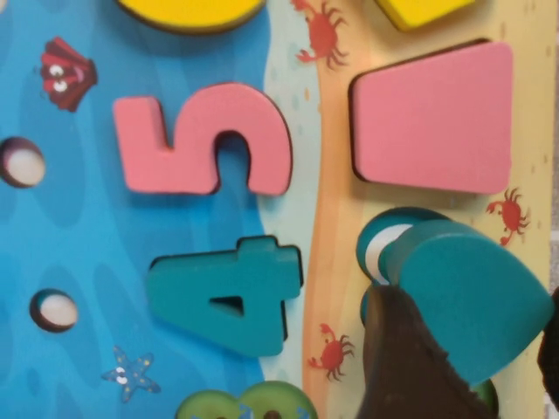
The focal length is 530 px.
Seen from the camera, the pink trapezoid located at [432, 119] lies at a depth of 11.6cm.
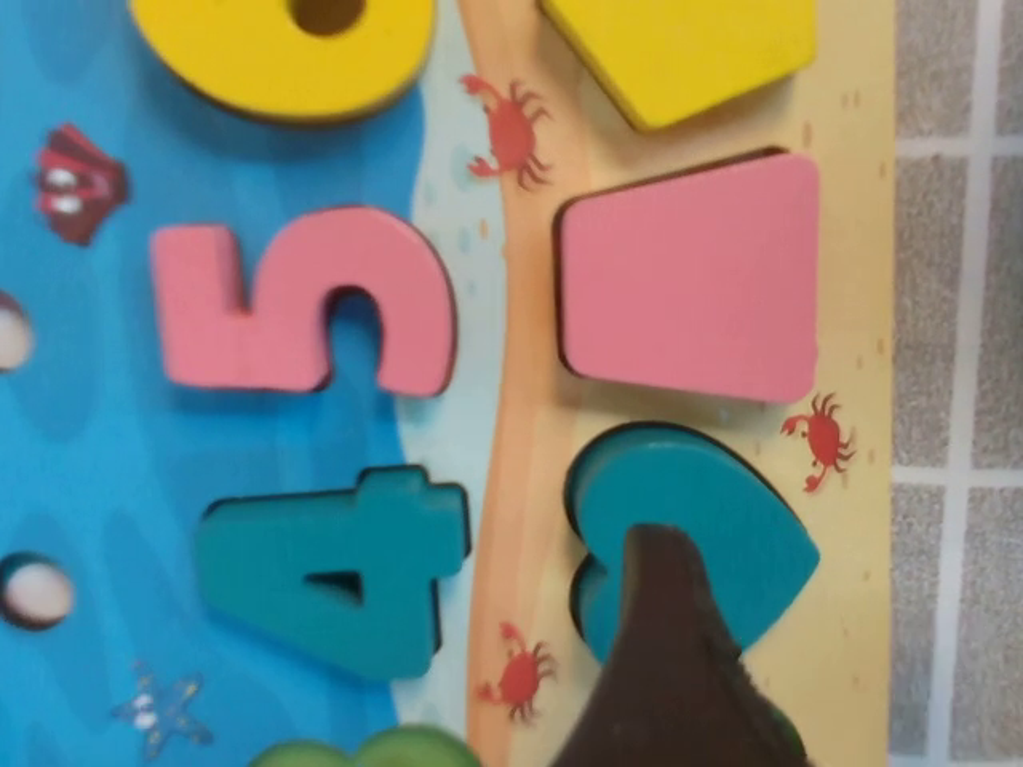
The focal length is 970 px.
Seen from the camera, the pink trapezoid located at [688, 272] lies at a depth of 12.7cm.
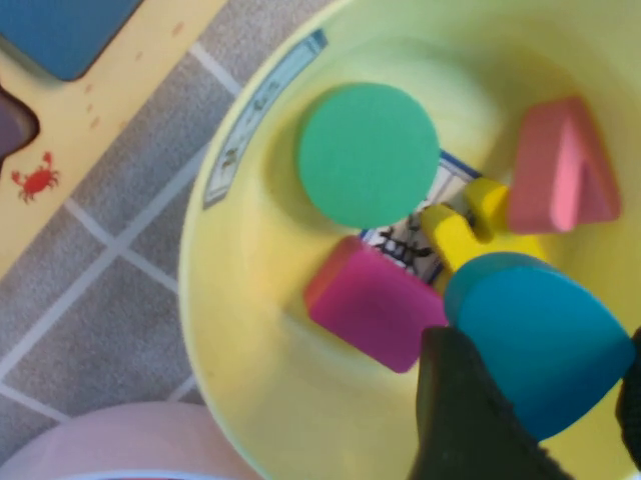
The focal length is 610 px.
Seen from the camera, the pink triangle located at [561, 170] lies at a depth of 14.0cm.
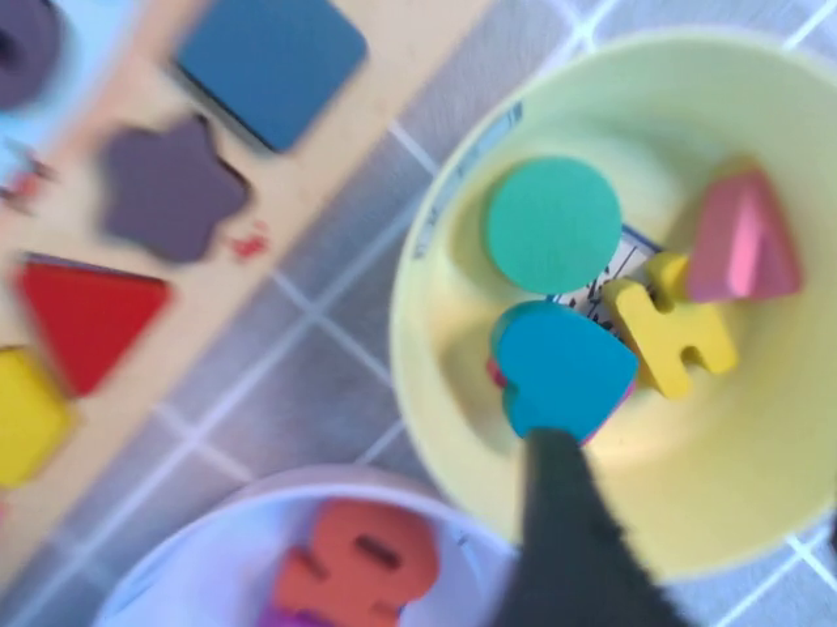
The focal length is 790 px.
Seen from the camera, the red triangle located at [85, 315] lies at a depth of 20.3cm.
